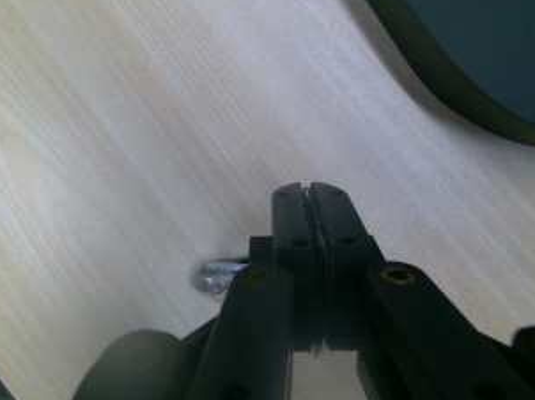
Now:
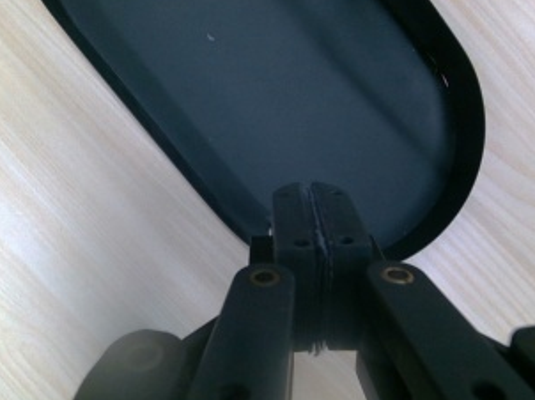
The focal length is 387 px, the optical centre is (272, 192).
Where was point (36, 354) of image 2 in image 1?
[95, 242]
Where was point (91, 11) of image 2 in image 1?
out of view
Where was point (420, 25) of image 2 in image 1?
out of view
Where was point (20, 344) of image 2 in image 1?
[75, 224]
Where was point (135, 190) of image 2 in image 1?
[261, 7]
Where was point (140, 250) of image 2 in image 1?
[259, 101]
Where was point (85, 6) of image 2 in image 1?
out of view
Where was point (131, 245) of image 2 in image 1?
[247, 92]
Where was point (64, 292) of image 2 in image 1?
[142, 156]
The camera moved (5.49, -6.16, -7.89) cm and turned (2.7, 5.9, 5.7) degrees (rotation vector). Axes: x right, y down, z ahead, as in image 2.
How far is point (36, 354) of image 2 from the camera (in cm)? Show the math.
Match in image 1: (95, 242)
Lens distortion: small
With the camera's turn undone = (95, 242) rotated by (-2.7, -5.9, -5.7) degrees = (50, 284)
Shift in y = 284 - 354 = -70 px
Pixels from centre = 284 - 192 = 92 px
Depth = (focal length * move down - pixels from centre * move ahead) / shift = (387 * (-6.16) - 92 * (-7.89)) / (-70) = (-2383.92 - (-725.88)) / (-70) = -1658.04 / (-70) = 23.7 cm
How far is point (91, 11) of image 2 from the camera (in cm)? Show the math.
Match in image 1: out of view, so can't triangulate
Depth ~ 22.4 cm
